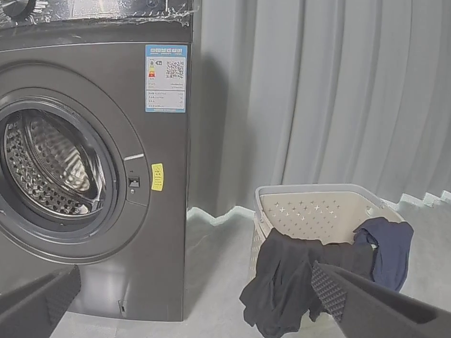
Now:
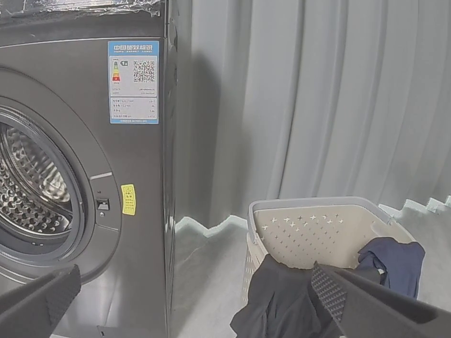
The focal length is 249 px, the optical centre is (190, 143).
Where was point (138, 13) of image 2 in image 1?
[171, 22]
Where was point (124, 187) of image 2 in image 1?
[154, 166]
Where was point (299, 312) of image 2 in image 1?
[302, 278]
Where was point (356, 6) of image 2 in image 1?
[353, 10]
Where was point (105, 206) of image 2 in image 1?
[135, 184]
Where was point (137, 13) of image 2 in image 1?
[170, 23]
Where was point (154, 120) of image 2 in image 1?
[182, 109]
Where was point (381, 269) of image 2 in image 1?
[374, 244]
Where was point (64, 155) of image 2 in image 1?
[102, 138]
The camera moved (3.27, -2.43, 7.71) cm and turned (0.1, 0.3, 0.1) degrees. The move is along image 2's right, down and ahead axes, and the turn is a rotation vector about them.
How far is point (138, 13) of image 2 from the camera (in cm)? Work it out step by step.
Match in image 1: (171, 22)
Lens distortion: too large to triangulate
Depth by eye ≈ 28.4 cm
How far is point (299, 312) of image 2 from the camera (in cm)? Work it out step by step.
Match in image 1: (302, 278)
Lens distortion: too large to triangulate
Depth by eye ≈ 36.0 cm
